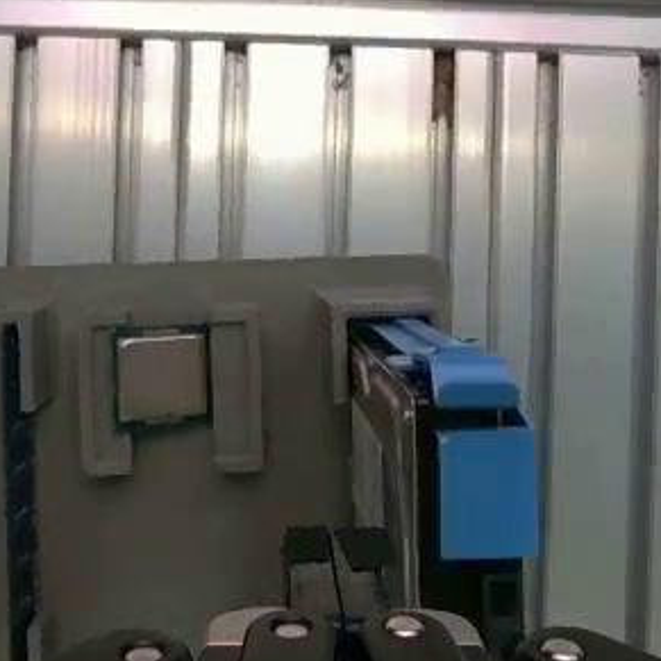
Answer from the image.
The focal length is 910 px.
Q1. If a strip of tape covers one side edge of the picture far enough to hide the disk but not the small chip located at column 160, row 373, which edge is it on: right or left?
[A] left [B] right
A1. [B]

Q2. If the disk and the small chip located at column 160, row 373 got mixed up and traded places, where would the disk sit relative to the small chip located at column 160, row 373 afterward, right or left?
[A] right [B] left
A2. [B]

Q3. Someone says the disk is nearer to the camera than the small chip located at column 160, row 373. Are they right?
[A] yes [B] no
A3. [A]

